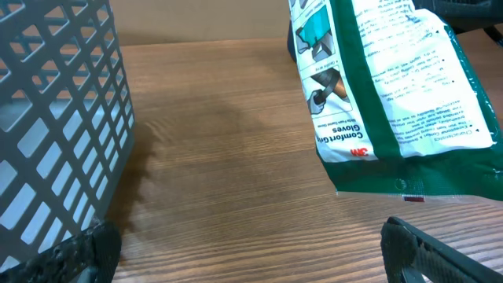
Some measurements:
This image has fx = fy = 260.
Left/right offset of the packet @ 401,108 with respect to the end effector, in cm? My estimate is 10.4 cm to the right.
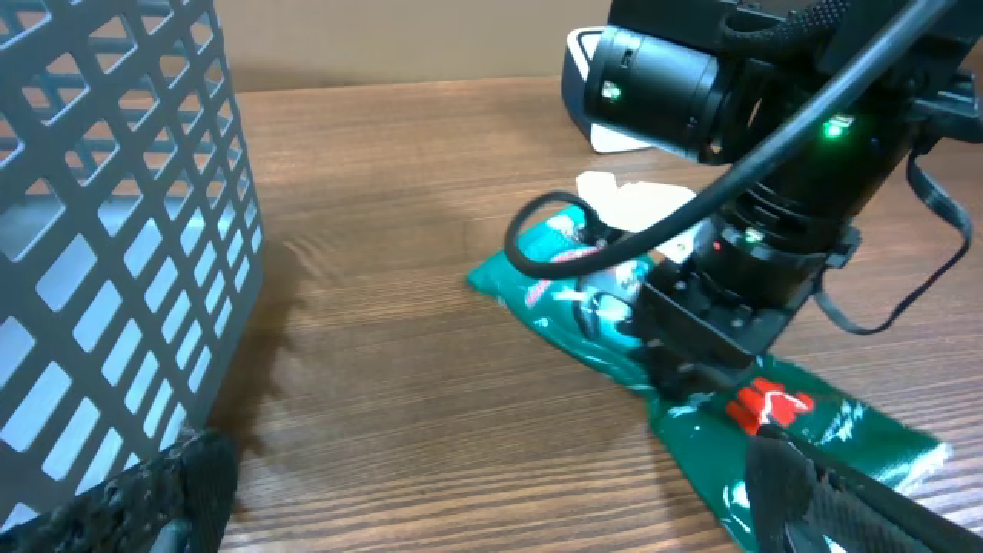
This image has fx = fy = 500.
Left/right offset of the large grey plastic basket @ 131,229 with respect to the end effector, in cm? My estimate is 14.1 cm to the left.
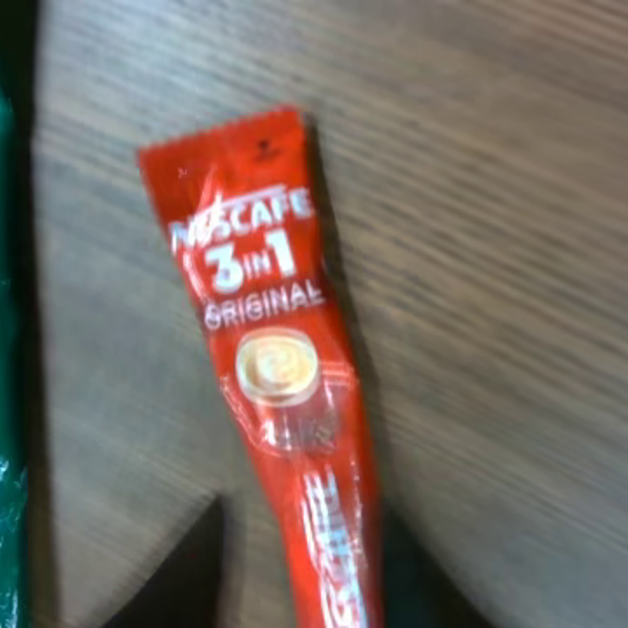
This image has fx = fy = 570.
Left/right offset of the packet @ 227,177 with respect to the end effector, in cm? My estimate is 1.5 cm to the left.
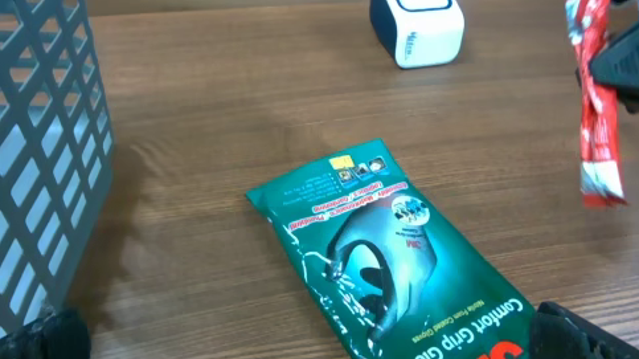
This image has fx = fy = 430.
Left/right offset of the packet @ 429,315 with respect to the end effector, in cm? My estimate is 7.9 cm to the right.
